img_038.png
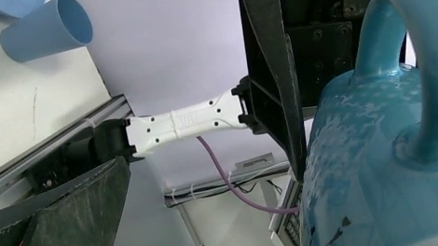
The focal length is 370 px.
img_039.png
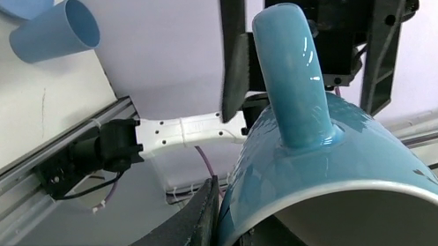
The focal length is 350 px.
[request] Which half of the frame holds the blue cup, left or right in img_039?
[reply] left
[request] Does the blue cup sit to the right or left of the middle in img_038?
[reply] left
